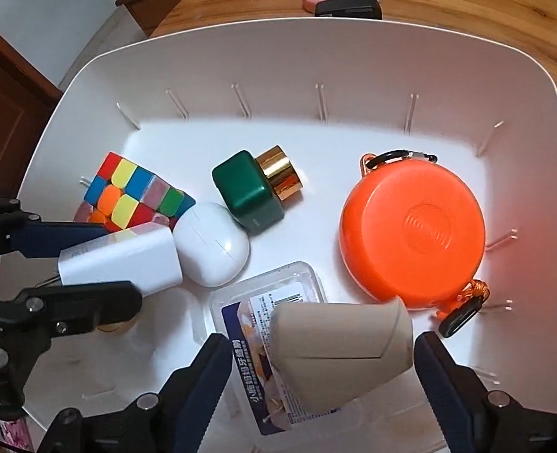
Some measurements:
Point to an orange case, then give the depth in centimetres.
(412,231), 12.8 cm

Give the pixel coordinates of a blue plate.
Not in the image

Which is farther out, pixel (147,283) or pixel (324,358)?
Pixel (147,283)

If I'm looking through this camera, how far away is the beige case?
9.7 cm

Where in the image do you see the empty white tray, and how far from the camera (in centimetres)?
Not in the image

